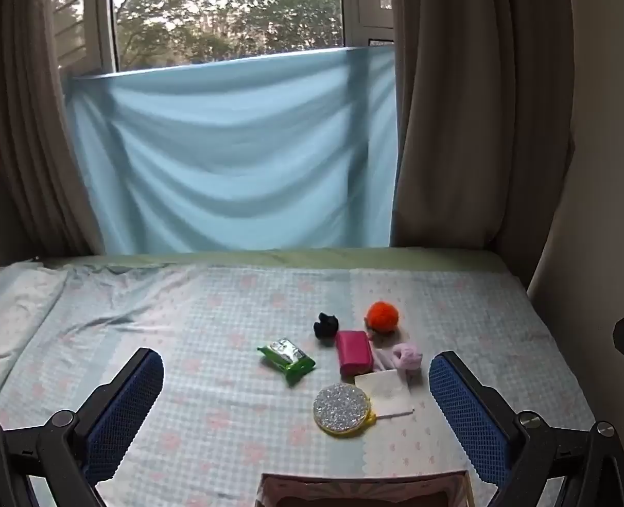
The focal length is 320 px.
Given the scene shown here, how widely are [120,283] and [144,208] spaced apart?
349 mm

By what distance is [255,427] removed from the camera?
1.743ft

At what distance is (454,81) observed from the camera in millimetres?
689

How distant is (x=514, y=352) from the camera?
24.97 inches

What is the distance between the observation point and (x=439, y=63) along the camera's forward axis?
668mm

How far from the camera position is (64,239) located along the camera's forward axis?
1058 mm

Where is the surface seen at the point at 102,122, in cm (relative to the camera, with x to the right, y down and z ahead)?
(-79.0, -51.2, 94.6)

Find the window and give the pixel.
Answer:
(226,4)

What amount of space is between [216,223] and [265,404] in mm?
753

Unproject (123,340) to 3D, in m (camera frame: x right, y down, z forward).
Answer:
(-0.489, 0.225, 0.702)

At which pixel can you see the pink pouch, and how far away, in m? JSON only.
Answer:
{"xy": [353, 354], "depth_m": 0.634}

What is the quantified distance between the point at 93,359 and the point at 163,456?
35.6 cm

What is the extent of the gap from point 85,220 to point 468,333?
52.92 inches

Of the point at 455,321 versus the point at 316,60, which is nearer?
the point at 455,321

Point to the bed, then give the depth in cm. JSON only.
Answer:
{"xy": [92, 308], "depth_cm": 79.8}

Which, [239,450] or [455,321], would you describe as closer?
[239,450]

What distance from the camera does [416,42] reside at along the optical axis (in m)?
0.670

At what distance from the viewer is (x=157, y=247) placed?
1200 mm

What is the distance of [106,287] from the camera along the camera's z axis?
88.3 centimetres

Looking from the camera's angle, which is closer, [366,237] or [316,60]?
[316,60]
